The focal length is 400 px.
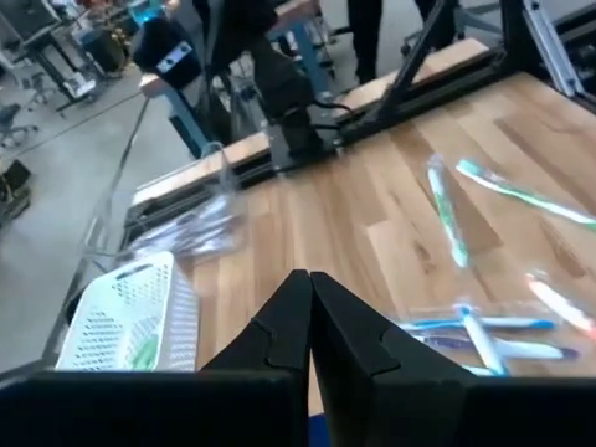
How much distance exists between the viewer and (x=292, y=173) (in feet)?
2.31

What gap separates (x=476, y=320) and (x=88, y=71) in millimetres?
6380

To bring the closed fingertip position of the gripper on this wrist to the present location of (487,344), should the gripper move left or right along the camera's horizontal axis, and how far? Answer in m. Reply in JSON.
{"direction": "right", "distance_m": 0.159}

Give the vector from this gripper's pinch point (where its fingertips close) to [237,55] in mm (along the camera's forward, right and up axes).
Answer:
(183, -48, 143)

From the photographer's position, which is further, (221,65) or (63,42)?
(63,42)

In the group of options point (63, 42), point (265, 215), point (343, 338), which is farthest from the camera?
point (63, 42)

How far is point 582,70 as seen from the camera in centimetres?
64.9

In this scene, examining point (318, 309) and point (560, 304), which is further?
point (560, 304)

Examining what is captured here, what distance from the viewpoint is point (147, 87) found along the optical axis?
1.61 metres

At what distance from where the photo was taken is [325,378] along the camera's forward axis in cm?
8.8

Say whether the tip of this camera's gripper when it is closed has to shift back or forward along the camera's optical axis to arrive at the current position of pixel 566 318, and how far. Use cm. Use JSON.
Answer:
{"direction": "forward", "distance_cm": 25.4}

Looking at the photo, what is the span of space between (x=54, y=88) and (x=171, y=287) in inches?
246.46

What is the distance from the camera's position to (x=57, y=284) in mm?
2453

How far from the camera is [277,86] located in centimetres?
60.4

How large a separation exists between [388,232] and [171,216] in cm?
41.1

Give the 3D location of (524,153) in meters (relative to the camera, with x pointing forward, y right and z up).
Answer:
(0.526, 0.286, 0.089)

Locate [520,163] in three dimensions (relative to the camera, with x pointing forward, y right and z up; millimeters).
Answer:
(516, 276, 75)

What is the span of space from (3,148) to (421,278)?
6185 mm

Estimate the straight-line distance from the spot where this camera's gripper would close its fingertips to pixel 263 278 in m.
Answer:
0.45

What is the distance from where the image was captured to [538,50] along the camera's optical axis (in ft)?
2.01

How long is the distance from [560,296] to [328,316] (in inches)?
14.91

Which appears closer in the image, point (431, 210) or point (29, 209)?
point (431, 210)

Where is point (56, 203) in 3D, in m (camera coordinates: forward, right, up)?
(3.402, -2.133, 0.181)

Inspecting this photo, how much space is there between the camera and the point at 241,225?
652 millimetres

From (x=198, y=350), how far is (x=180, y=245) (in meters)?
0.19

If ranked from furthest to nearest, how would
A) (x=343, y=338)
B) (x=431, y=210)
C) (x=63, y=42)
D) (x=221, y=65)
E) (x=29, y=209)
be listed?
(x=63, y=42) → (x=29, y=209) → (x=431, y=210) → (x=221, y=65) → (x=343, y=338)

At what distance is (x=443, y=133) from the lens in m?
0.62
